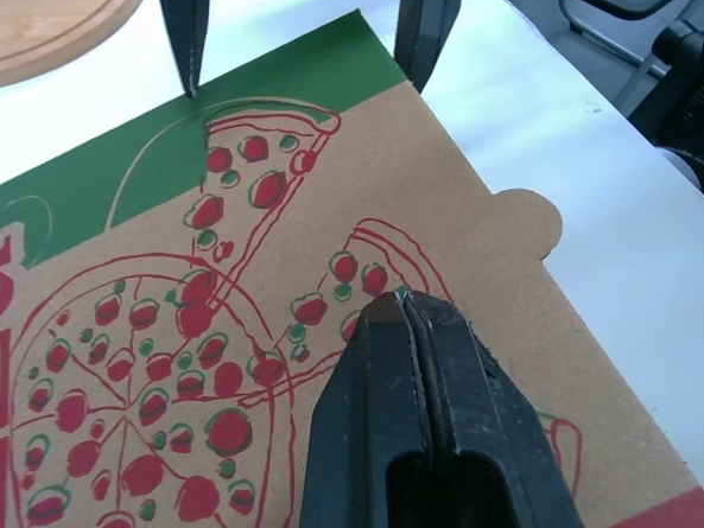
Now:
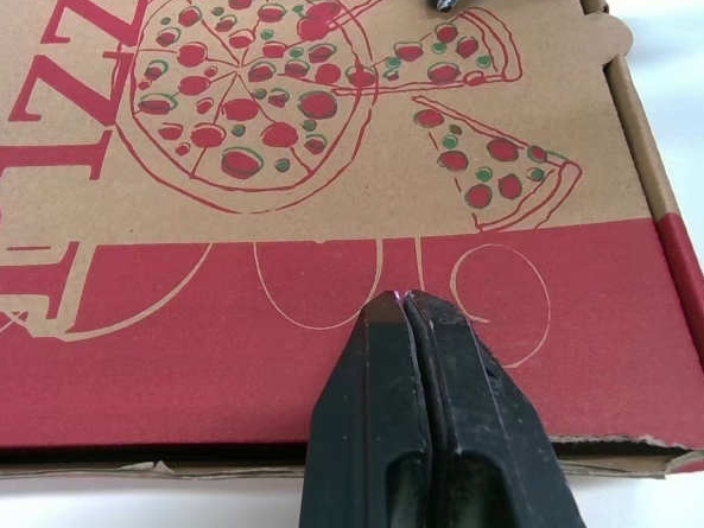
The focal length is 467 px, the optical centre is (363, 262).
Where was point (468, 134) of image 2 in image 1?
hidden
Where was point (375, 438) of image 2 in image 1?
on the gripper
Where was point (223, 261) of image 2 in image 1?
out of view
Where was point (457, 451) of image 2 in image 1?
on the gripper
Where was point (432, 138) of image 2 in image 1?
hidden
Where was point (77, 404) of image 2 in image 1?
out of view
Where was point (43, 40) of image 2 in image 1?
out of view
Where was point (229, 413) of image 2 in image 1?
out of view
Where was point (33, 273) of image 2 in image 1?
out of view
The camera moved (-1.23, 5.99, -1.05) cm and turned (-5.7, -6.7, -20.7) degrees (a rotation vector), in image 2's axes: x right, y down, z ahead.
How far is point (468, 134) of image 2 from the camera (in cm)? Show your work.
In image 1: hidden, so can't triangulate
Depth by eye: about 12.6 cm
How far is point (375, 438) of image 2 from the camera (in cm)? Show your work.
In image 1: it moves with the camera, so can't triangulate
Depth by eye: about 6.0 cm
